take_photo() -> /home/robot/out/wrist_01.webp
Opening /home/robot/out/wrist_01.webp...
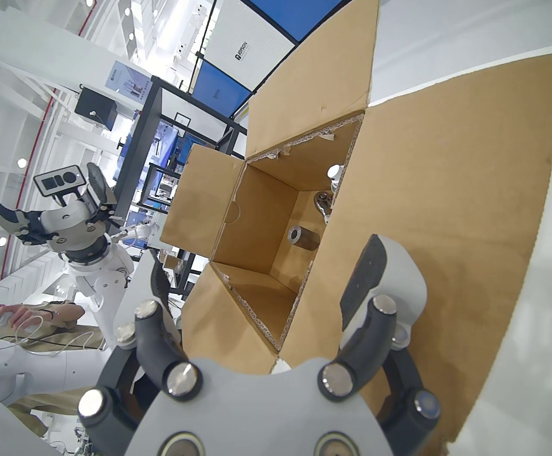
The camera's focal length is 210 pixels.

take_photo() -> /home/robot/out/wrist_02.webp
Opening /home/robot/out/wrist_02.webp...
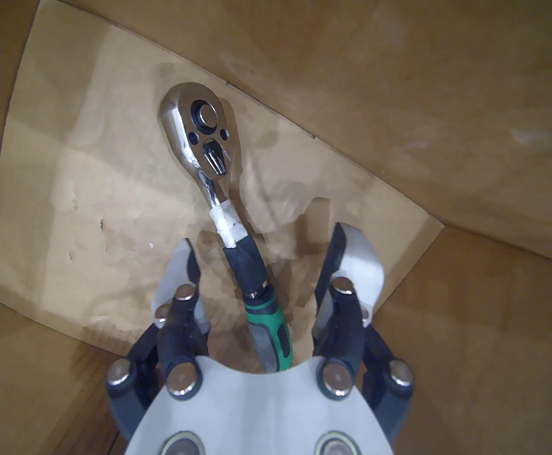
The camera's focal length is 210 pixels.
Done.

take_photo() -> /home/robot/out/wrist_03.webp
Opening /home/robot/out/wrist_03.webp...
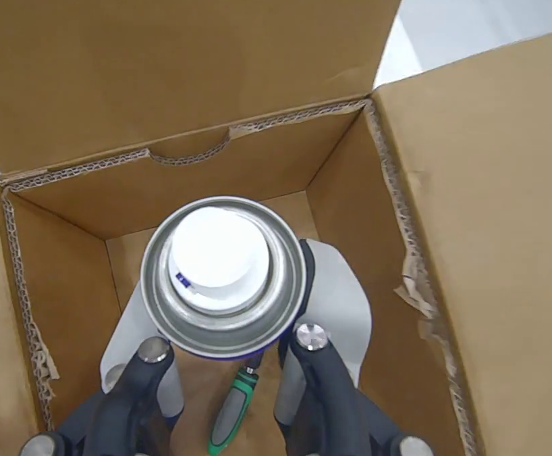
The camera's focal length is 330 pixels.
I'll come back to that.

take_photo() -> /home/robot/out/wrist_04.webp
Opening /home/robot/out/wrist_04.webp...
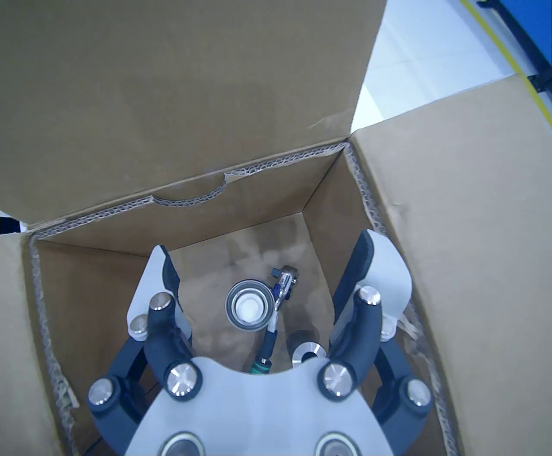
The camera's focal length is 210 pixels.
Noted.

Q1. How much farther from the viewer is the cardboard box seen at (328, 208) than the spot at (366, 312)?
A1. 0.131 m.

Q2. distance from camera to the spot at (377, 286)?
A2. 0.079 m.

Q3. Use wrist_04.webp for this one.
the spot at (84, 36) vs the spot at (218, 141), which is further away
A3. The spot at (218, 141).

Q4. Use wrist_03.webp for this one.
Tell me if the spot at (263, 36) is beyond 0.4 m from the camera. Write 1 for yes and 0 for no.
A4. 0

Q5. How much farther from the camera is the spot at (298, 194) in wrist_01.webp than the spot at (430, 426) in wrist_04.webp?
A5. 0.383 m.

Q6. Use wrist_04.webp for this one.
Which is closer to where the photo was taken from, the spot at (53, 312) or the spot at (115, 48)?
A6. The spot at (115, 48).

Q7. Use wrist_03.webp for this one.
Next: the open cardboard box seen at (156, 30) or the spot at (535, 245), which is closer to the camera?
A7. The open cardboard box seen at (156, 30).

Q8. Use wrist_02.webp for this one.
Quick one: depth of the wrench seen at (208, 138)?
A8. 0.103 m.

